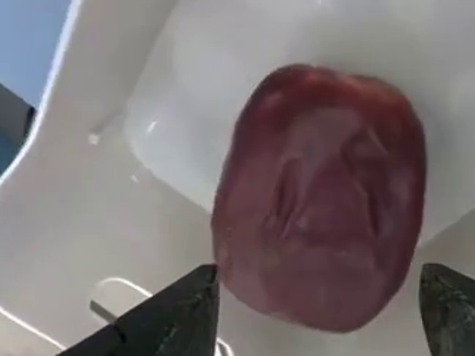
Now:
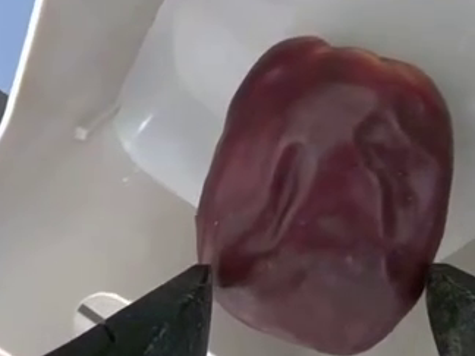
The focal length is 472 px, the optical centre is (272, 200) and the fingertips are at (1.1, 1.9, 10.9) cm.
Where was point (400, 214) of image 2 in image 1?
[384, 214]
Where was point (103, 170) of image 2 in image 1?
[113, 169]
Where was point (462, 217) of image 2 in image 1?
[436, 208]
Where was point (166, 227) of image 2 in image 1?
[171, 221]
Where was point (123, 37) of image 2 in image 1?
[132, 52]
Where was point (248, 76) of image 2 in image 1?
[251, 99]
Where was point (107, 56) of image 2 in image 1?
[118, 69]
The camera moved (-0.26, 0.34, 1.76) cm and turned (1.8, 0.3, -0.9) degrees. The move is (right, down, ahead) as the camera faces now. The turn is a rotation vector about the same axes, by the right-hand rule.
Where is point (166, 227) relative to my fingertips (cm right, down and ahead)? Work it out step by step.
Same point in image 1: (171, 221)
Lens distortion: small
Corrected for the turn = (171, 221) rotated by (-1.8, -0.3, 0.9) degrees = (168, 234)
Disparity in y = 234 − 227 = 7 px, too small to triangulate
Depth ≈ 16.3 cm
Right of the camera = (x − centre x) × depth / focal length = (166 − 272) × 16.3 / 472 = -3.7 cm
Down from the camera = (y − centre y) × depth / focal length = (227 − 200) × 16.3 / 472 = 0.9 cm
Offset = (right, down, depth) − fingertips = (-3.7, 0.9, 16.3) − (1.1, 1.9, 10.9) = (-4.8, -1.0, 5.4) cm
Would closing now pinch that exact spot? no
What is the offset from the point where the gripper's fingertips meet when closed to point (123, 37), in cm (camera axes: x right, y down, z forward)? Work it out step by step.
Same point in image 1: (132, 52)
Lens distortion: small
Corrected for the turn = (132, 52) rotated by (-1.8, -0.3, 0.9) degrees = (133, 66)
Disparity in y = 66 − 37 = 29 px
Pixels from centre = 66 − 200 = -134 px
Depth = (focal length × move down − pixels from centre × move ahead) / disparity = (472 × 0.34 − (-134) × 1.76) / 29 = (160.48 − (-235.84)) / 29 = 396.32 / 29 = 13.7 cm
Right of the camera = (x − centre x) × depth / focal length = (123 − 272) × 13.7 / 472 = -4.3 cm
Down from the camera = (y − centre y) × depth / focal length = (37 − 200) × 13.7 / 472 = -4.7 cm
Offset = (right, down, depth) − fingertips = (-4.3, -4.7, 13.7) − (1.1, 1.9, 10.9) = (-5.4, -6.6, 2.8) cm
Would closing now pinch that exact spot? no
